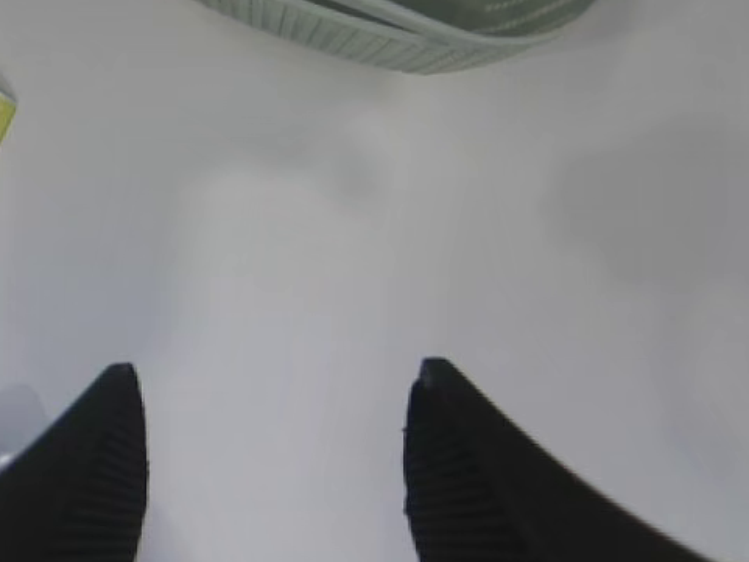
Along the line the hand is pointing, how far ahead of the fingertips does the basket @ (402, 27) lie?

10.5 cm.

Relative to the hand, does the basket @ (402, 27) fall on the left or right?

Right.

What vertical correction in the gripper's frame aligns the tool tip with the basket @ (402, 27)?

Up by 3.7 cm.

